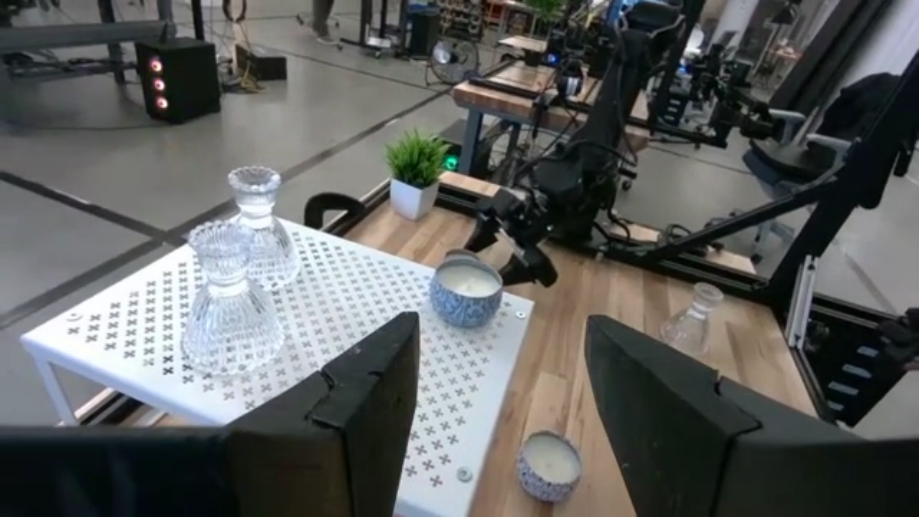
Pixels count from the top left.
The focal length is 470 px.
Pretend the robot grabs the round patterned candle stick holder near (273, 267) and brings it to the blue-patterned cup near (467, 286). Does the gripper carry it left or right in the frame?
Right
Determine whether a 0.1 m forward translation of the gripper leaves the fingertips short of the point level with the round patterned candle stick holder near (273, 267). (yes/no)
Yes
